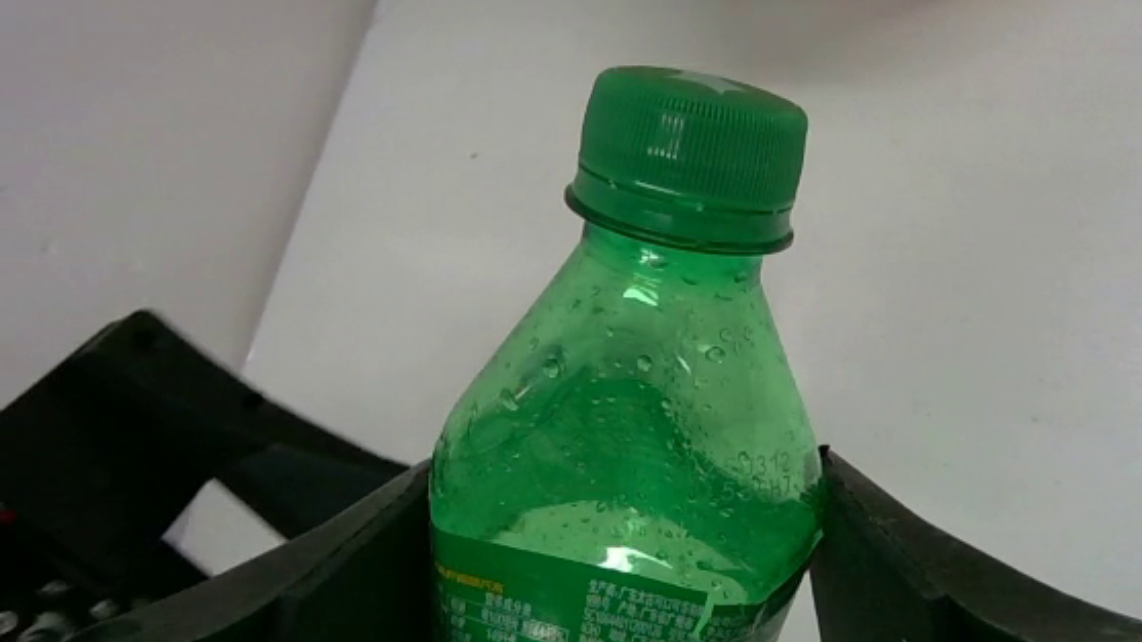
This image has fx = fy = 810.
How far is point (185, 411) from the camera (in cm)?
21.8
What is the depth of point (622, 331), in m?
0.111
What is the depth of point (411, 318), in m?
0.613
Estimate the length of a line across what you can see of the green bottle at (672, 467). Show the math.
Actual size: about 5.9 cm
Endpoints: (434, 453), (820, 477)
Apparent size = sqrt((820 - 434)^2 + (477 - 453)^2) = 387 px
